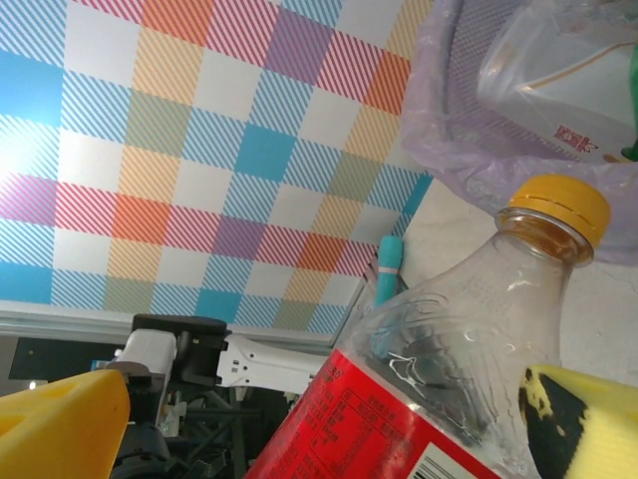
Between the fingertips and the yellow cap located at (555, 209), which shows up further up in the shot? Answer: The yellow cap located at (555, 209) is further up in the shot.
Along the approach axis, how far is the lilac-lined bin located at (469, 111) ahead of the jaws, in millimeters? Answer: Roughly 200mm.
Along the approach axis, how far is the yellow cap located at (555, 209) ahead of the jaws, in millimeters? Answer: Roughly 52mm.
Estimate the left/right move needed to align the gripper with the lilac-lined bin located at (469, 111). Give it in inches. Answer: 3.9in to the right.
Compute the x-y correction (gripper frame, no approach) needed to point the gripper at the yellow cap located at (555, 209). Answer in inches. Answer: You'd move 3.1in to the right and 1.0in up.
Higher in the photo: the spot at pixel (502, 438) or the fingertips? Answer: The fingertips are higher in the photo.
